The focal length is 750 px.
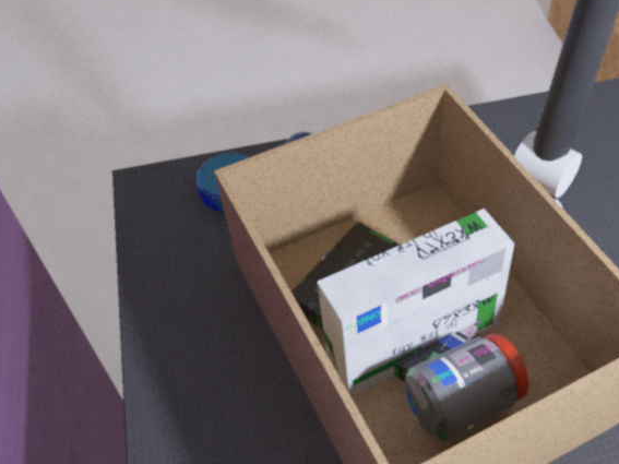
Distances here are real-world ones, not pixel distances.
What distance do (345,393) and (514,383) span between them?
19.5 centimetres

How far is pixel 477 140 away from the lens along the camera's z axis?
0.87m

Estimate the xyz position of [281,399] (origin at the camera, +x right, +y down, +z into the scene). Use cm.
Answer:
(-3.1, 18.6, 84.5)

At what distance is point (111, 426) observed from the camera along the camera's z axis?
1.46 metres

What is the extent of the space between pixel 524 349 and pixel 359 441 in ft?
0.95

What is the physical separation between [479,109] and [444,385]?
528mm

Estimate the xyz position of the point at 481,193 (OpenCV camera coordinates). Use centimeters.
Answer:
(21.1, -4.7, 91.2)

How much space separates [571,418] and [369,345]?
210 millimetres

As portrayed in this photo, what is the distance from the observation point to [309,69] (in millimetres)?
2392

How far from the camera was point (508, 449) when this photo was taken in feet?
2.20

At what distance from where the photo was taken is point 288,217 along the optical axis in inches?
36.98

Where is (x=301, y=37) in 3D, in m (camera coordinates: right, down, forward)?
(-0.024, -0.641, 2.496)

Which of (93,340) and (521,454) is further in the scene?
(93,340)

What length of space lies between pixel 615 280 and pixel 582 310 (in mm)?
88

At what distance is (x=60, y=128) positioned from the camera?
90.29 inches

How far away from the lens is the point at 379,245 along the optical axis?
3.045ft

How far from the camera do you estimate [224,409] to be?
843 millimetres

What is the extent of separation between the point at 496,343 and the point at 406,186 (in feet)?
0.99

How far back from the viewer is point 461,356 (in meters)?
0.75
